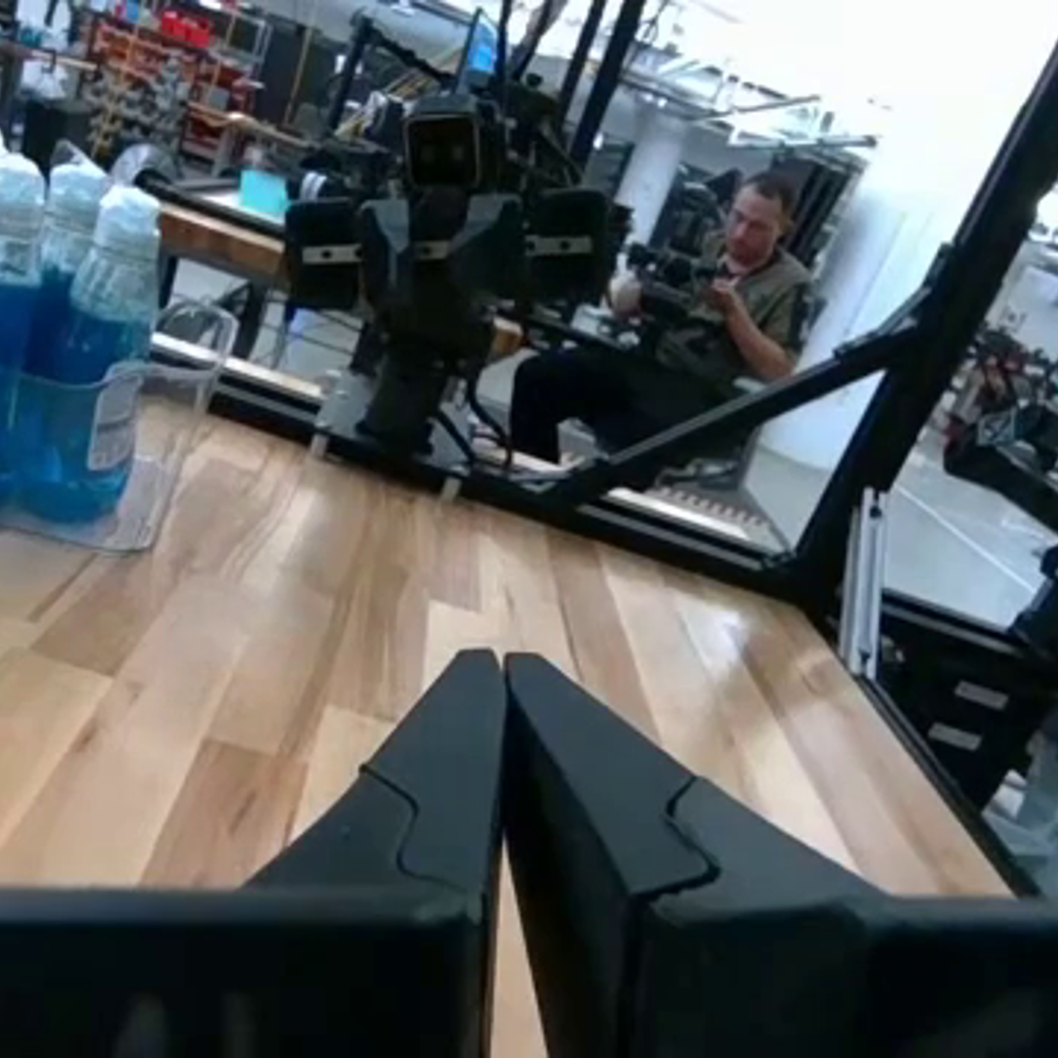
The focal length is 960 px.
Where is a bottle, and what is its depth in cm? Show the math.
Location: (77, 454)
Edges: (54, 347), (146, 362)
Size in the image = sqrt((146 - 54)^2 + (362 - 347)^2) = 93 px
True size: about 4.6 cm
Depth = focal length * true size / size in the image = 960 * 4.6 / 93 = 47.5 cm
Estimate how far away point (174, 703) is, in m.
0.356
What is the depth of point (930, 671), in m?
0.788
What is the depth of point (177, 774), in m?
0.325
